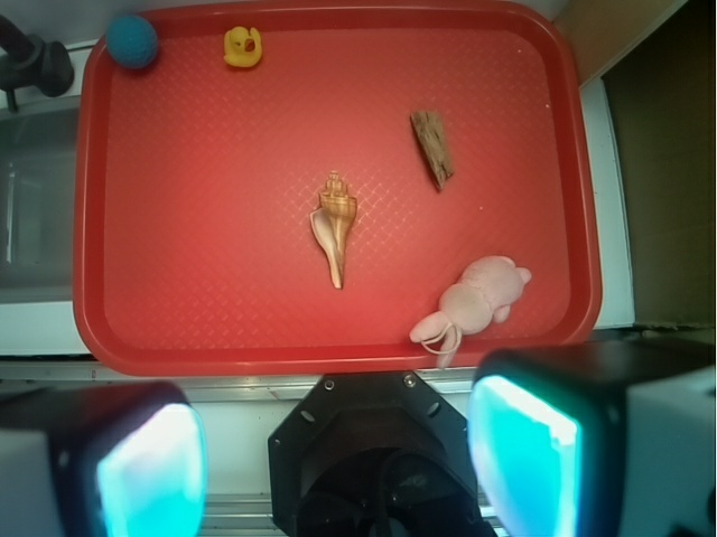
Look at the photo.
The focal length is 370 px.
Guess how far the bunny at [477, 298] is from the lens. A rough figure will do. Answer in a sentence.
It's about 25 cm away.
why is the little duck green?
it's not green, it's yellow
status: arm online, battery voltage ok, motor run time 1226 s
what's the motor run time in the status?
1226 s
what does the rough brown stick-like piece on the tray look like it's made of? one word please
wood
What's the 3D distance the spot at [536, 179] to the bunny at [477, 298]? A rough figure will do. Tell me briefly.
Roughly 12 cm.
Quick one: depth of the spot at [195, 357]? A rough figure will do. Tell me briefly.
27 cm.
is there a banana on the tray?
no, there isn't
How far does the camera sit from the spot at [108, 191]? A rough figure will do. Answer in a sentence.
Its depth is about 29 cm.
